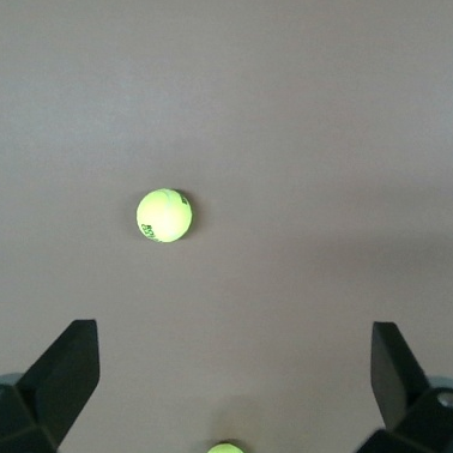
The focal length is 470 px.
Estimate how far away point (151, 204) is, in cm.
56.8
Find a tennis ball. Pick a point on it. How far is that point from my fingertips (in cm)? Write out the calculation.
Where the fingertips would meet: pixel (234, 348), depth: about 16.4 cm
Tennis ball: pixel (165, 215), depth: about 56.7 cm
Ahead = object depth - fingertip depth = 56.7 - 16.4 = 40.3 cm
Right of the fingertips: about -10.9 cm
Down from the fingertips: about -1.1 cm
Total distance = sqrt(ahead^2 + right^2 + down^2) = sqrt(40.3^2 + (-10.9)^2 + (-1.1)^2) = 41.8 cm
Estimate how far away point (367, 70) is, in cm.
61.4
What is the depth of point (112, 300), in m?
0.63
